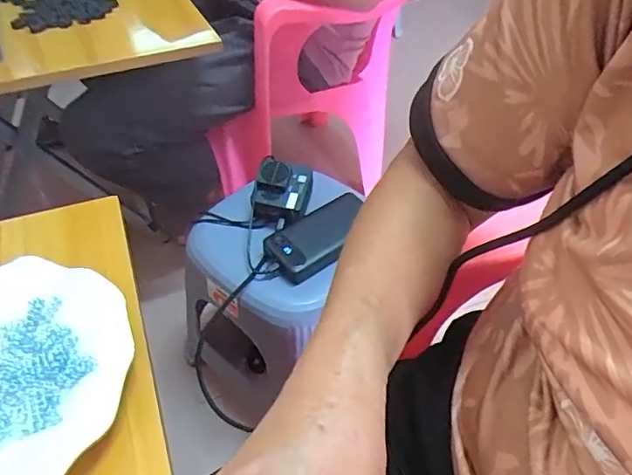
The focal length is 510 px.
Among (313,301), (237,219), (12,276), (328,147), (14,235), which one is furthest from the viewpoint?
(328,147)

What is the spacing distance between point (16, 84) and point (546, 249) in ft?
1.979

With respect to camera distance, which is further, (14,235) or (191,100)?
(191,100)

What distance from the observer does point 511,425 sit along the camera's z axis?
273 millimetres

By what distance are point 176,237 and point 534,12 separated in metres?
0.961

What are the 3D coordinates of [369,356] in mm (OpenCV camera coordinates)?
(23, 50, 214)

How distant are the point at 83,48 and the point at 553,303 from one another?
732 millimetres

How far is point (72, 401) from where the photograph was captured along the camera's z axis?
0.311 metres

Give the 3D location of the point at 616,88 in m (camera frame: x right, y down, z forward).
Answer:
(0.122, -0.060, 0.206)

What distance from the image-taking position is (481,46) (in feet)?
0.892

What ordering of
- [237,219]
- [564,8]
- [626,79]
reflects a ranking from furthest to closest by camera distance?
[237,219] → [564,8] → [626,79]

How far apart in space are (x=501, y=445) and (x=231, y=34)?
755 millimetres

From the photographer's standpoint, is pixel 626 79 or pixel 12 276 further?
pixel 12 276

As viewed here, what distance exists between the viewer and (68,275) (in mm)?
359

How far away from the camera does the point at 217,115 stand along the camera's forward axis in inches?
33.20

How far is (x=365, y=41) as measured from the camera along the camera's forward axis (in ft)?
3.216

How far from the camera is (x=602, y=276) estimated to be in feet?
0.663

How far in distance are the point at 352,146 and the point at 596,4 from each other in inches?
58.32

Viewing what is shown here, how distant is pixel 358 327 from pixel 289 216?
480 mm

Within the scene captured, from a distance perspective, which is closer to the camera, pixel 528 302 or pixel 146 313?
pixel 528 302

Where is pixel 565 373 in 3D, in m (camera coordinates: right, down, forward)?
(0.108, 0.059, 0.220)

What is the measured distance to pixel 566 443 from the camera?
0.245 meters

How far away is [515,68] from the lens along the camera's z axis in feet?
0.825
